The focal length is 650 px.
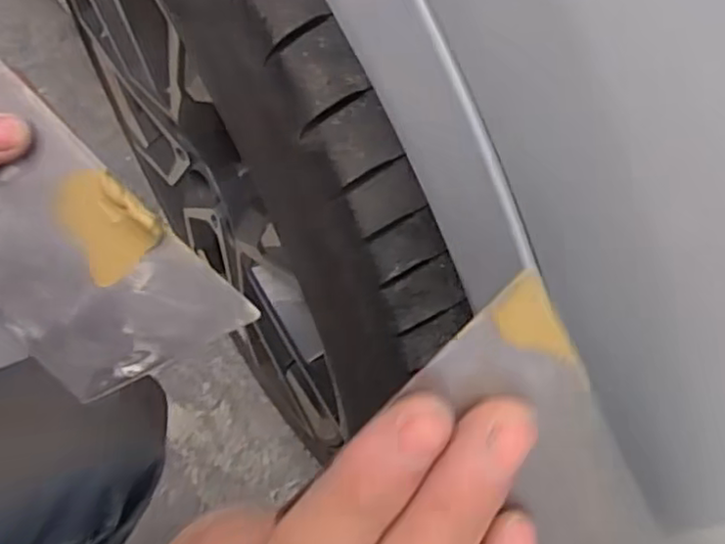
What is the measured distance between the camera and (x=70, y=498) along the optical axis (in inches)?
17.03

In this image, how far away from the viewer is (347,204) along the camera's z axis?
0.292m

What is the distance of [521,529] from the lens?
141 mm

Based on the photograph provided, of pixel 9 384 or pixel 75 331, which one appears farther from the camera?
pixel 9 384

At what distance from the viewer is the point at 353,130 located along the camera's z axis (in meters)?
0.283

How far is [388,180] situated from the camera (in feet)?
0.954

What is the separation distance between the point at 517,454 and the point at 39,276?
0.204 metres

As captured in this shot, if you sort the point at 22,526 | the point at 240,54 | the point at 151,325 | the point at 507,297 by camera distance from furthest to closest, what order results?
the point at 22,526, the point at 240,54, the point at 151,325, the point at 507,297

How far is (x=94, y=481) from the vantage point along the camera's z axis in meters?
0.438

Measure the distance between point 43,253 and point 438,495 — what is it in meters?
0.193

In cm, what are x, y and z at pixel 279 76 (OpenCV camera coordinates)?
(-3.5, -8.5, 28.2)

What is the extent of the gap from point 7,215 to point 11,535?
0.790ft

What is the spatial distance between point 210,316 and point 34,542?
25.4cm

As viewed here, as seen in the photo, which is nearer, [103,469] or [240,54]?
[240,54]

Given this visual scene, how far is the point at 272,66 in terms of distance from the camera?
28.1 cm

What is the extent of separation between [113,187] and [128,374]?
0.071 metres

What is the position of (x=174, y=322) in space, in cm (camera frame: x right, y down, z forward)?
(-6.9, 1.8, 25.9)

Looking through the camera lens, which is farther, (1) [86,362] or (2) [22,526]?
(2) [22,526]

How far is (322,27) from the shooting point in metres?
0.276

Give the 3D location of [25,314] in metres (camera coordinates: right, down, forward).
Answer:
(-0.124, 0.014, 0.267)

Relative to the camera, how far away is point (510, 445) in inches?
5.03

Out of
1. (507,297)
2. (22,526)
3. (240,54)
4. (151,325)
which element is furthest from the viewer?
(22,526)
